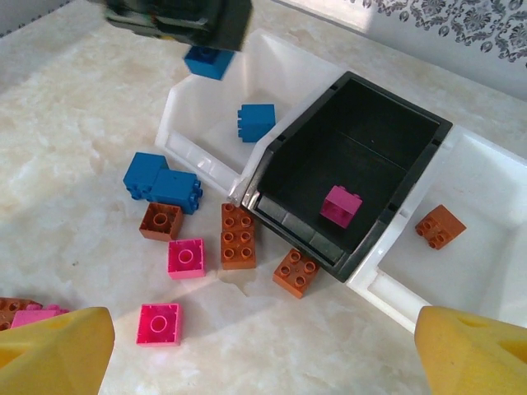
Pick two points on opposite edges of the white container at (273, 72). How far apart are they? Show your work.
Physical size ≈ 18.3 cm
Opposite edges: (186, 167), (288, 43)
Size in the image = √((288 − 186)² + (167 − 43)²) = 161 px
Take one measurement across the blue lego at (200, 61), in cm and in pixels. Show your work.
Physical size ≈ 3.3 cm
Opposite edges: (183, 59), (227, 66)
Size in the image = √((227 − 183)² + (66 − 59)²) = 45 px
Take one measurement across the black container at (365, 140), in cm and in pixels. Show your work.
Physical size ≈ 11.9 cm
Opposite edges: (285, 130), (400, 205)
Size in the image = √((400 − 285)² + (205 − 130)²) = 137 px
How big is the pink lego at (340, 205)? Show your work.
Physical size ≈ 3.1 cm
Opposite edges: (326, 197), (354, 214)
Size in the image = √((354 − 326)² + (214 − 197)²) = 33 px
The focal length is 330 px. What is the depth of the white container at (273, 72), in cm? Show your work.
Depth = focal length × physical size / size in the image = 330 × 18.3 / 161 = 37.5 cm
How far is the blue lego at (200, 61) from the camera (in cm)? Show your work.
Depth = focal length × physical size / size in the image = 330 × 3.3 / 45 = 24.2 cm
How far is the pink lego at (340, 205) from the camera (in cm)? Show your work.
Depth = focal length × physical size / size in the image = 330 × 3.1 / 33 = 31.0 cm
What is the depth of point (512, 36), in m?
0.413
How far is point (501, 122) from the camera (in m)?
0.422
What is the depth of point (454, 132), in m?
0.303
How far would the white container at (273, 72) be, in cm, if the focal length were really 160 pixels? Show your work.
Depth = focal length × physical size / size in the image = 160 × 18.3 / 161 = 18.2 cm
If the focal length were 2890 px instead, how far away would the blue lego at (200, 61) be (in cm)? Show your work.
Depth = focal length × physical size / size in the image = 2890 × 3.3 / 45 = 211.9 cm
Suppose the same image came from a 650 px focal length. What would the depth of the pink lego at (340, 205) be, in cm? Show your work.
Depth = focal length × physical size / size in the image = 650 × 3.1 / 33 = 61.1 cm
